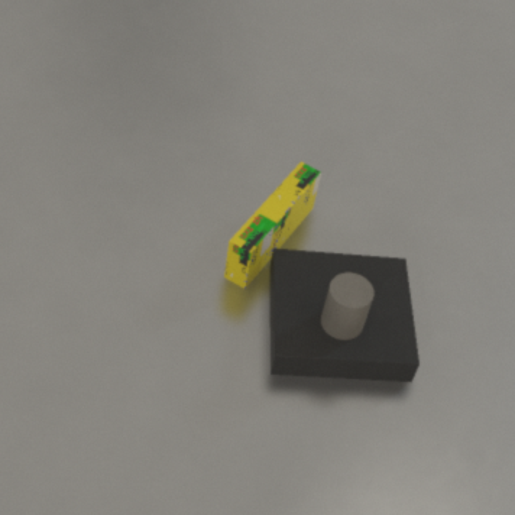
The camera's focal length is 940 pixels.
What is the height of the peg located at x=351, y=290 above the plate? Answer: Approximately 4.0 centimetres.
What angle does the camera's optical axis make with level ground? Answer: Approximately 49 deg.
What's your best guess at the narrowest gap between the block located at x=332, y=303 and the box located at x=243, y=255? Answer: Approximately 0.4 centimetres.
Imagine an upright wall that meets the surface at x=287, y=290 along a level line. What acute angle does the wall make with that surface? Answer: Approximately 90 deg.
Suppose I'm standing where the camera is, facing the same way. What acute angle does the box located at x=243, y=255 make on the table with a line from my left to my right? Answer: Approximately 58 deg.
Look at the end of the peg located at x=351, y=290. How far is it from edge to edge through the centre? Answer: Approximately 3.4 centimetres.
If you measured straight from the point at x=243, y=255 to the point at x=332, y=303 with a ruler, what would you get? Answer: Approximately 8.8 centimetres.
